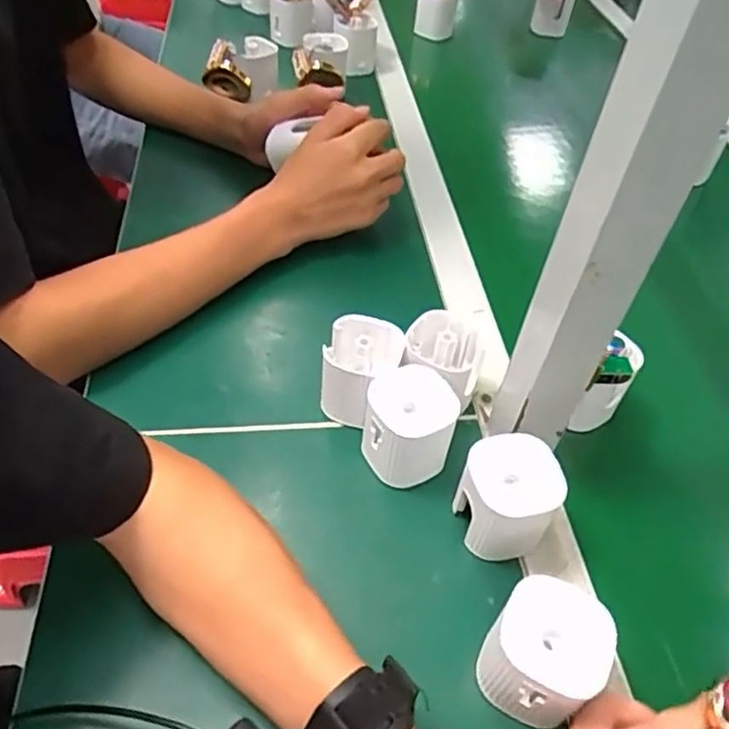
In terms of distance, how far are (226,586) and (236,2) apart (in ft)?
3.441

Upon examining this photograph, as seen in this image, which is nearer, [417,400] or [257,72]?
[417,400]

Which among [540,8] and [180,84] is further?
[540,8]

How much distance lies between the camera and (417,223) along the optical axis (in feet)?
2.206

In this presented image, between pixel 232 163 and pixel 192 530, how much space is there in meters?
0.509

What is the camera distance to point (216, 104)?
70.4cm

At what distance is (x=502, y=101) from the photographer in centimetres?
116.6

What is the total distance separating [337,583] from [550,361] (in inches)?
7.59

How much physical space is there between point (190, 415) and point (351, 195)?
0.789ft

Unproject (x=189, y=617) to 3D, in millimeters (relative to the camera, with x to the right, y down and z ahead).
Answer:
(-91, 131, 328)

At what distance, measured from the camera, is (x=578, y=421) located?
0.496m

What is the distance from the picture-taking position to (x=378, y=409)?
41.3 centimetres

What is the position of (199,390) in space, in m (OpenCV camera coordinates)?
(-0.146, 0.023, 0.559)

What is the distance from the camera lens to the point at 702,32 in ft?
1.326

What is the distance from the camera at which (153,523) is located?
1.093 ft

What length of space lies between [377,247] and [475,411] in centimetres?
22.6

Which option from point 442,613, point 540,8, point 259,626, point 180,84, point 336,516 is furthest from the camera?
point 540,8

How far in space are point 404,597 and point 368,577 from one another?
26mm

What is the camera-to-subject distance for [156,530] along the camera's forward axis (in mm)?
332

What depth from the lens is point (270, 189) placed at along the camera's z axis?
1.932 feet

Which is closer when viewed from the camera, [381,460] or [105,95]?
[381,460]

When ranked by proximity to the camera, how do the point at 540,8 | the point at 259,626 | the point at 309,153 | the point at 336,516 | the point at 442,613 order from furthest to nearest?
the point at 540,8 > the point at 309,153 > the point at 336,516 > the point at 442,613 > the point at 259,626

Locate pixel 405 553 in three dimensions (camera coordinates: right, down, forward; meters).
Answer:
(0.027, 0.122, 0.411)
